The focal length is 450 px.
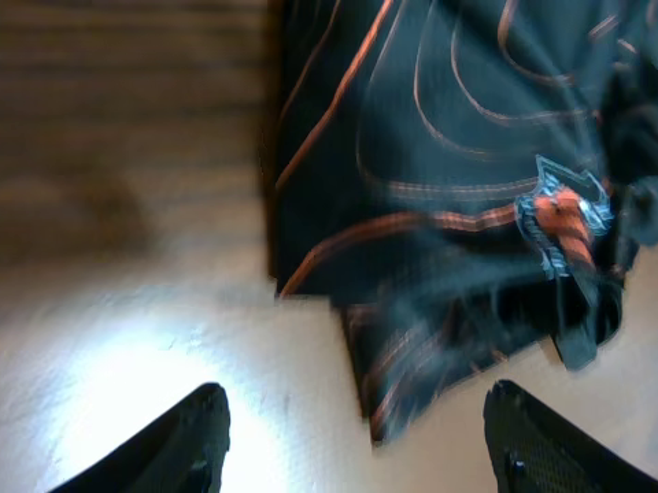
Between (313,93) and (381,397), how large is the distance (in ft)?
0.364

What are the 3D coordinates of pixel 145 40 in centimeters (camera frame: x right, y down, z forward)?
(-4.7, -5.3, 11.7)

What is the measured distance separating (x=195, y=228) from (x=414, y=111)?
70 mm

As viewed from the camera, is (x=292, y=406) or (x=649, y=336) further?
(x=649, y=336)

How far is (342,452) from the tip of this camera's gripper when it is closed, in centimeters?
9.2

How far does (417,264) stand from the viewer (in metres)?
0.121

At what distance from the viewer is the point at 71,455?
127mm

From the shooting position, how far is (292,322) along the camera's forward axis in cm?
15.3

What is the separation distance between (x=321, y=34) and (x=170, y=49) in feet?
0.132

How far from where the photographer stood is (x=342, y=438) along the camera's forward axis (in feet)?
0.566

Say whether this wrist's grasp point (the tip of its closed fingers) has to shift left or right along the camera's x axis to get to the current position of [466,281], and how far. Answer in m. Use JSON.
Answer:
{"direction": "right", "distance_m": 0.033}

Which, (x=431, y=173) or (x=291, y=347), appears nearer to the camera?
(x=431, y=173)

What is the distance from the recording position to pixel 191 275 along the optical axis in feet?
0.440

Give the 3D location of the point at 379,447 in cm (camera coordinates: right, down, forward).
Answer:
(2.1, 8.3, 18.2)

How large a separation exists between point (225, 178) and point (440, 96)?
6.5 cm

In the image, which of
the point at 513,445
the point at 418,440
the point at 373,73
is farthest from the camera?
the point at 418,440

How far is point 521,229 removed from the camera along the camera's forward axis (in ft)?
0.418

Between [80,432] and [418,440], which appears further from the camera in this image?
[418,440]

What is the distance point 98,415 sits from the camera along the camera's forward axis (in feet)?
0.422

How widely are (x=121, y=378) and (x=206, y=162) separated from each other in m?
0.066

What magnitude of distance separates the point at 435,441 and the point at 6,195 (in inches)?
7.23

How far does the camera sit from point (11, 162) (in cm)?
10.9

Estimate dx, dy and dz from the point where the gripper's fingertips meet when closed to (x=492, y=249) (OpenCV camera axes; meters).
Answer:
(0.041, -0.033, 0.030)

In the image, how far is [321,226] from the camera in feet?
0.412

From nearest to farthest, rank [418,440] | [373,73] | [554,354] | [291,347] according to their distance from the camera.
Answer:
[373,73] → [291,347] → [418,440] → [554,354]

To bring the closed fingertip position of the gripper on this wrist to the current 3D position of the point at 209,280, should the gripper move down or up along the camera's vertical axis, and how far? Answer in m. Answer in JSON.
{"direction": "up", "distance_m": 0.024}

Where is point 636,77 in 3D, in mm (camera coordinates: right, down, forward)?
(126, -70, 173)
